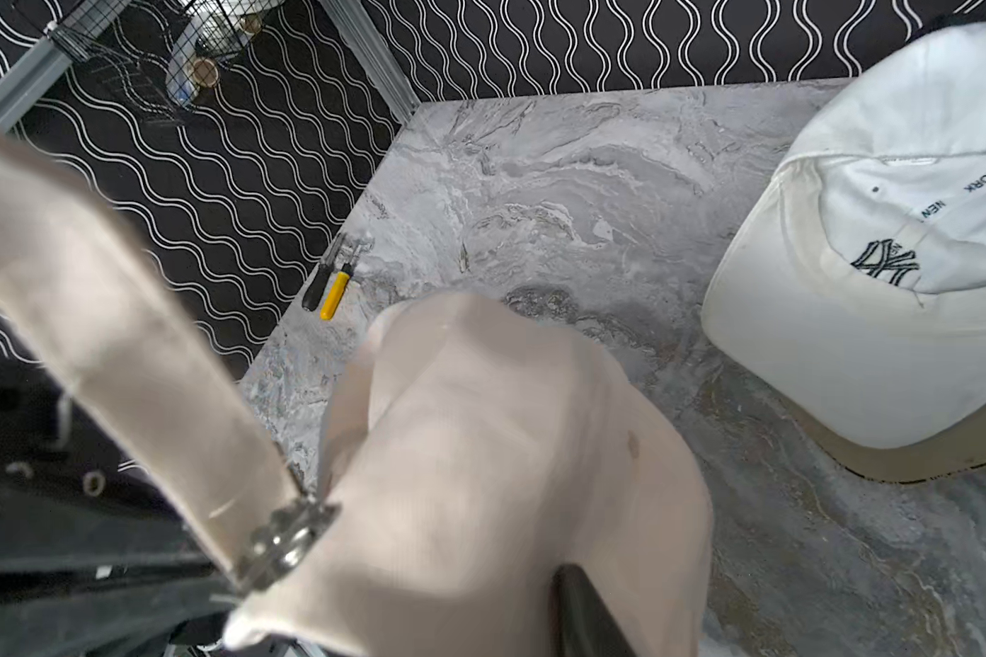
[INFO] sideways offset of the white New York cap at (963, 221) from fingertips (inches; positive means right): +12
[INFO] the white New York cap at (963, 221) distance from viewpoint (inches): 12
